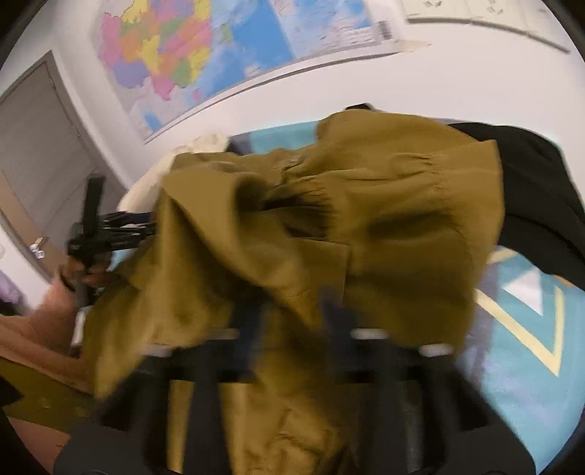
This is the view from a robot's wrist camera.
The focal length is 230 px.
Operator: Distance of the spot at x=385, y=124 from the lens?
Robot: 17.0 cm
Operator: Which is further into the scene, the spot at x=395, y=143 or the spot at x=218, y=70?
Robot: the spot at x=218, y=70
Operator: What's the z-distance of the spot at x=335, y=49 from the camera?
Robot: 21.1 cm
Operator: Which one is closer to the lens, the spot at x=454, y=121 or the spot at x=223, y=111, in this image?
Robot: the spot at x=454, y=121
